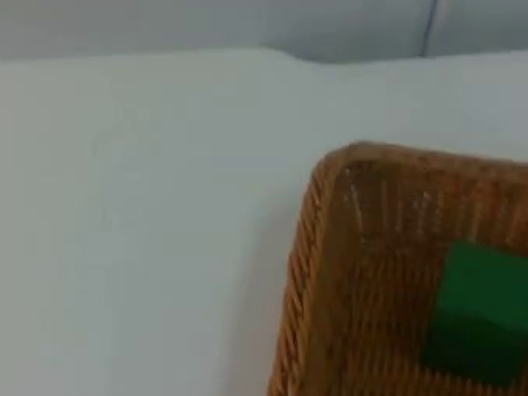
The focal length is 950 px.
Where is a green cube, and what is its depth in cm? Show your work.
Pixel: (489, 295)
Opposite edges: (470, 376), (503, 253)
Size in pixels = sqrt((503 - 470)^2 + (376 - 253)^2) = 127 px
True size: about 6.6 cm
Depth = focal length * true size / size in pixels = 950 * 6.6 / 127 = 49.4 cm
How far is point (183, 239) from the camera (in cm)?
58.0
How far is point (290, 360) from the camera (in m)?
0.446
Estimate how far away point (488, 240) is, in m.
0.555
